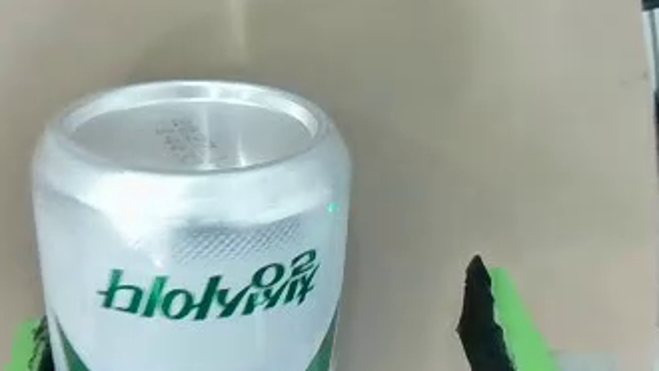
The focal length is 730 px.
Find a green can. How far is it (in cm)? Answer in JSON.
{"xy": [184, 320], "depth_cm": 9.6}
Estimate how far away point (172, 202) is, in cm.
9.3
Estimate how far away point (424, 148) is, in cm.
14.9
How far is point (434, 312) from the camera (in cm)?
16.4
